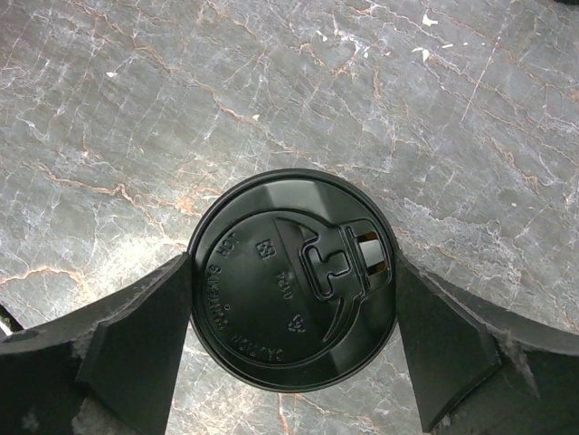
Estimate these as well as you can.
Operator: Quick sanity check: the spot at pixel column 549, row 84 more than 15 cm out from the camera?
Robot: Yep.
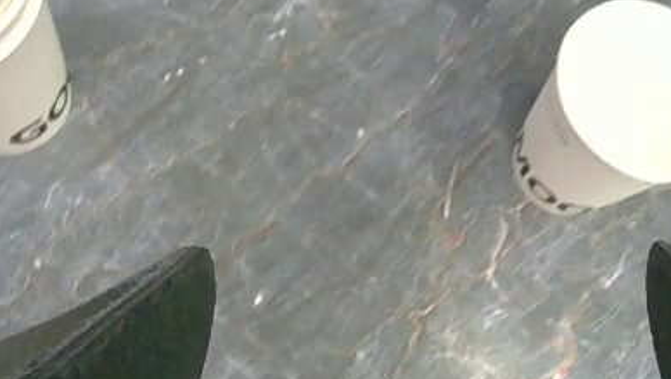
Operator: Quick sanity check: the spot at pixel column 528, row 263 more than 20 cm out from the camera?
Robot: Yep.
